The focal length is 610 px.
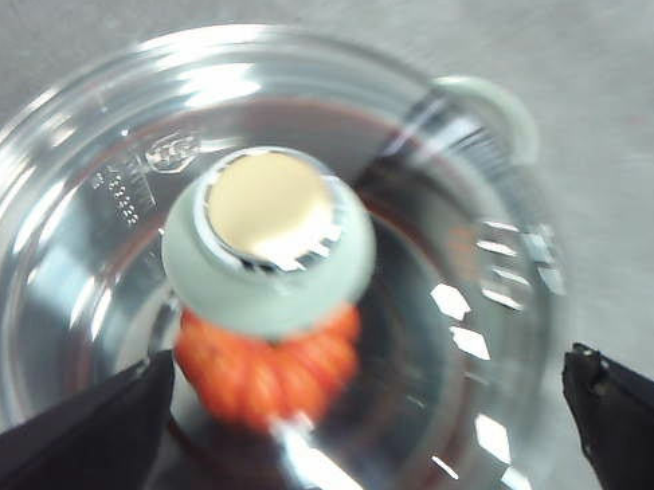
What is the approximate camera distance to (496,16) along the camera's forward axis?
1.647 ft

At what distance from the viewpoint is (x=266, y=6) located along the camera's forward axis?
48.9 cm

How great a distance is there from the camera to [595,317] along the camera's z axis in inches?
15.41

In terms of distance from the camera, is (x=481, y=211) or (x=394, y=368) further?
(x=394, y=368)

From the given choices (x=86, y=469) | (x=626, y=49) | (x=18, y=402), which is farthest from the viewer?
(x=626, y=49)

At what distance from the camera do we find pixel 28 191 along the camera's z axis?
0.257m

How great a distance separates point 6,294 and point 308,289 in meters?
0.122

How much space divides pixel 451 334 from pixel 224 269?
0.517 feet

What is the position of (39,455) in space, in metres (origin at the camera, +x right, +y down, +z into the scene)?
(-0.040, 0.030, 0.090)

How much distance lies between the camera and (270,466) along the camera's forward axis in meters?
0.290

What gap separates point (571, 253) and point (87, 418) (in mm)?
373

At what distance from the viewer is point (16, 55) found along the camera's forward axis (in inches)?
17.81

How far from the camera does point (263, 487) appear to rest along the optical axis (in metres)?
0.282

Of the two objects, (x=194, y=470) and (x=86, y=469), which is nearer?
(x=86, y=469)

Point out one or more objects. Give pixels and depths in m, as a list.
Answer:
- lid (66,255): 0.268 m
- orange pumpkin (262,373): 0.266 m
- knob (270,255): 0.189 m

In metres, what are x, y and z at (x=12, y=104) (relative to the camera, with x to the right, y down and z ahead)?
(-0.214, -0.096, 0.436)

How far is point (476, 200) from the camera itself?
0.901 feet

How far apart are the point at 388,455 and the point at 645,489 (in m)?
0.201
